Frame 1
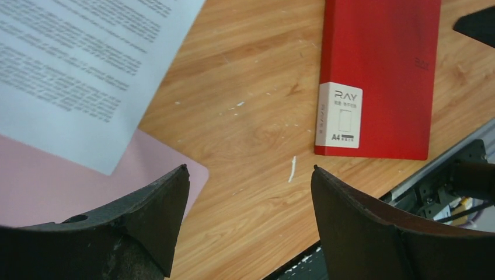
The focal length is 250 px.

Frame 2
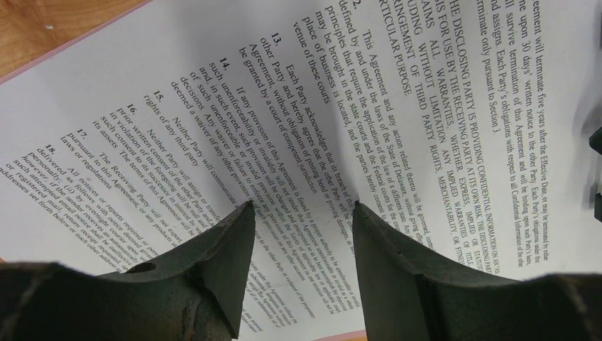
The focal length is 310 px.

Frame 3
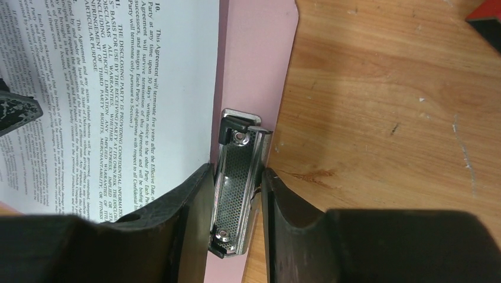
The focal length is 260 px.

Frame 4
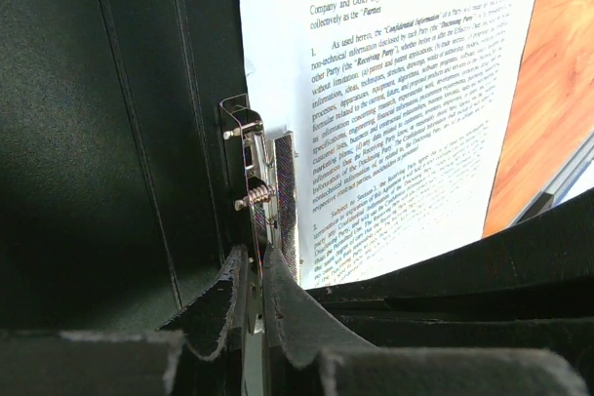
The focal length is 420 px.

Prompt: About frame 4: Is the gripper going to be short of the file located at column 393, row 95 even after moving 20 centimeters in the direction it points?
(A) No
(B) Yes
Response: A

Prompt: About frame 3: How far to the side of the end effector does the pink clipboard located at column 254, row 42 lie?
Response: Right: 0.6 centimeters.

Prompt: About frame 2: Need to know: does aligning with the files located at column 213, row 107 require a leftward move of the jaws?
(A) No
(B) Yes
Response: B

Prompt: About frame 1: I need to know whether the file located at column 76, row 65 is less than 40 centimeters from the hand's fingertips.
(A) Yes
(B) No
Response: A

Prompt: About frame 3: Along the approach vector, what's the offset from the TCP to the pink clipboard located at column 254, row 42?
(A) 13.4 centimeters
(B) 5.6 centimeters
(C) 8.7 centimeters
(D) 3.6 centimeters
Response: D

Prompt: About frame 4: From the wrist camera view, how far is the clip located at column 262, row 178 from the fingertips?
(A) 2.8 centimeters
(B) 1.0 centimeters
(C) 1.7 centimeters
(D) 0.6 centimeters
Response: A

